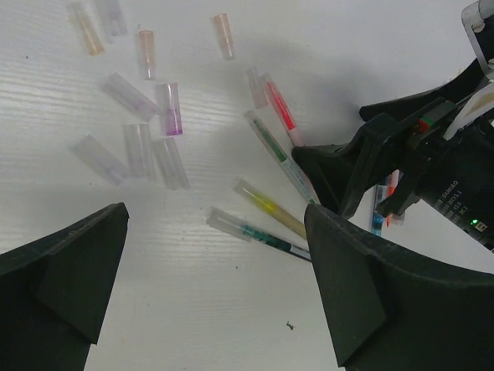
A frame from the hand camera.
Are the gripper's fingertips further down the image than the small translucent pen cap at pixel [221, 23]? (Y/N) Y
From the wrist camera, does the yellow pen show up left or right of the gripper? Right
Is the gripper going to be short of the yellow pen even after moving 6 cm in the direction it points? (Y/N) Y
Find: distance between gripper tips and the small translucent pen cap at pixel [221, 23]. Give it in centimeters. 17.3 cm
